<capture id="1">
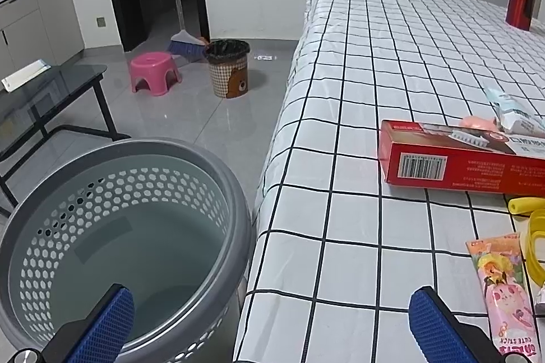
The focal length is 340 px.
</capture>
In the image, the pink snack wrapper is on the right.
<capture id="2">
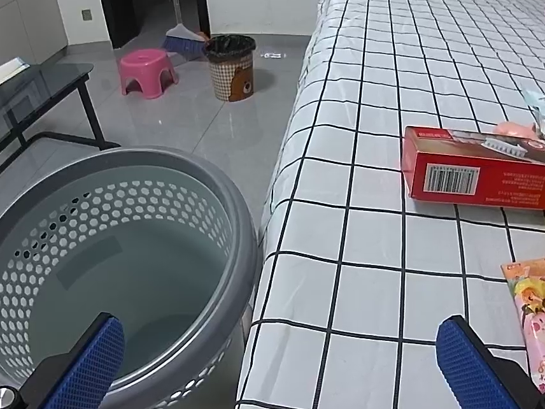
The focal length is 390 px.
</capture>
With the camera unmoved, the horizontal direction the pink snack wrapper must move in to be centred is left.
